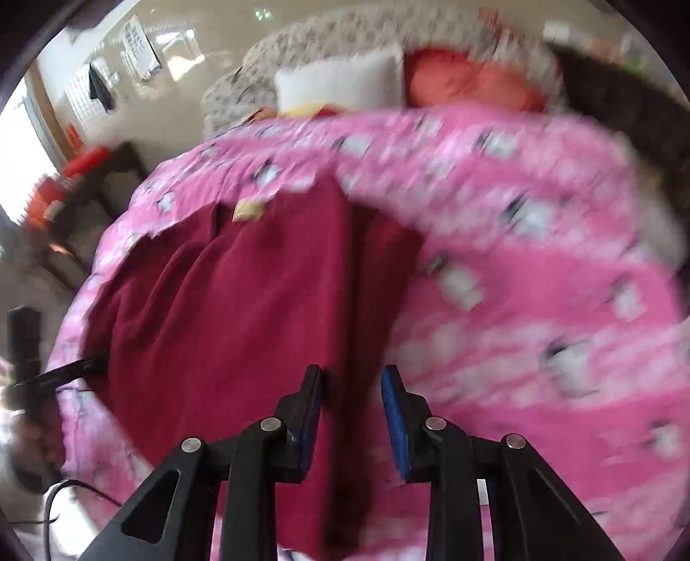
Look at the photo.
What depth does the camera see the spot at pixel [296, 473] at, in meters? 0.064
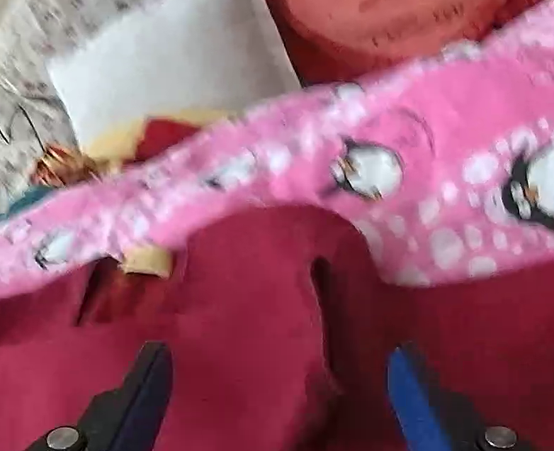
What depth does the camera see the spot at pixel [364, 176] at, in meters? 0.243
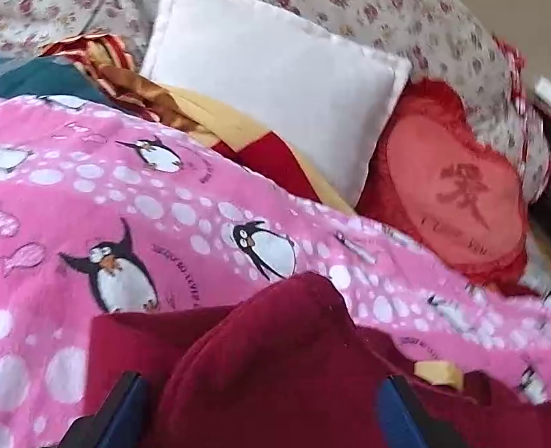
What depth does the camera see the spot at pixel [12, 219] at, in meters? 0.157
